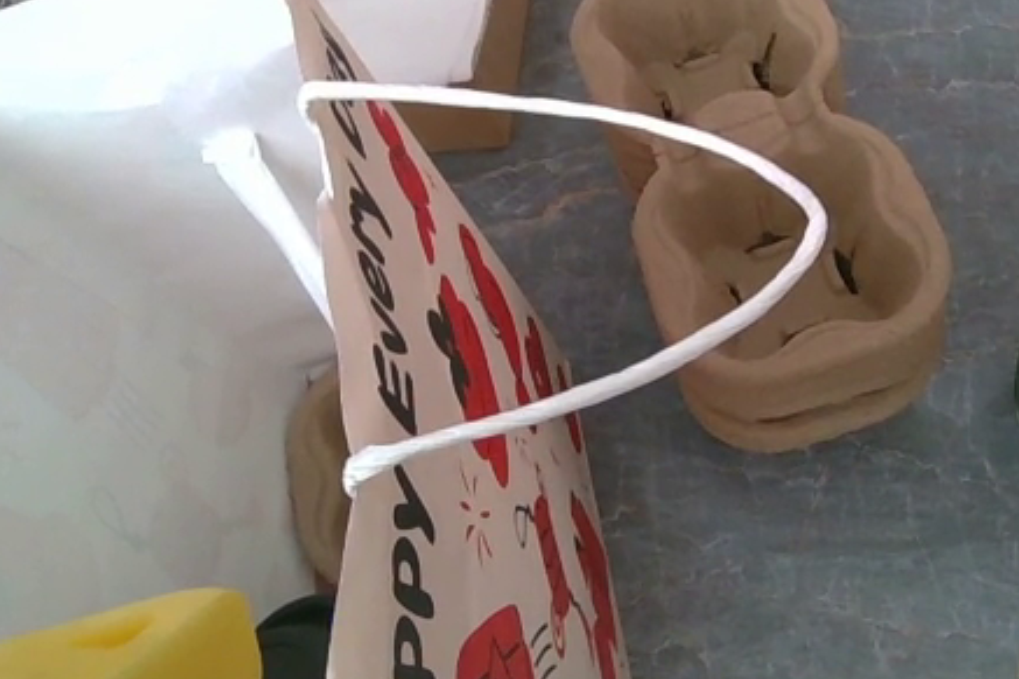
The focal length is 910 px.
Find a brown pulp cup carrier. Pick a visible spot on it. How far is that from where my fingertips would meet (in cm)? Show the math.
Where the fingertips would meet: at (640, 629), depth ≈ 9.3 cm
Brown pulp cup carrier: at (698, 24), depth ≈ 42.0 cm
Forward = object depth - fingertip depth = 42.0 - 9.3 = 32.7 cm
Right of the fingertips ≈ 2.8 cm
Down from the fingertips ≈ -15.6 cm
Straight-line distance = √(forward² + right² + down²) = √(32.7² + 2.8² + (-15.6)²) = 36.3 cm
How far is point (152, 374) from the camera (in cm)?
30.4
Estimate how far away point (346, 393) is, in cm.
15.1
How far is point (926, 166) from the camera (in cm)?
45.6
